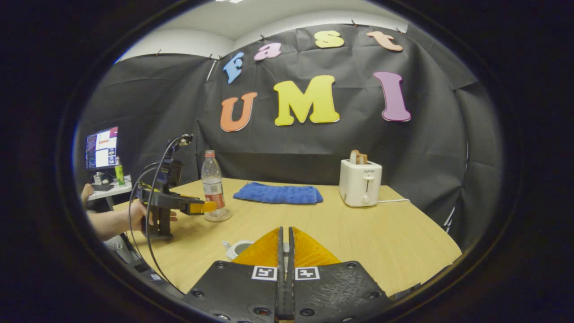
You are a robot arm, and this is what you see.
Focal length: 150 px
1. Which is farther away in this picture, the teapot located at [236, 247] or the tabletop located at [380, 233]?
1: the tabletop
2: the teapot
1
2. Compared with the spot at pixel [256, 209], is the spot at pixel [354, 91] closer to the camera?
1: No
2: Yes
1
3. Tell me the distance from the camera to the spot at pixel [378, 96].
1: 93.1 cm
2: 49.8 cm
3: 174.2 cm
2
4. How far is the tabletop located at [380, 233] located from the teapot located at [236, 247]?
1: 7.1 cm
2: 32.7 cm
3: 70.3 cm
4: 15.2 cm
2
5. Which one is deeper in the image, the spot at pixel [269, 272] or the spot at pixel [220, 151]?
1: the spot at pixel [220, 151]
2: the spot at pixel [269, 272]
1
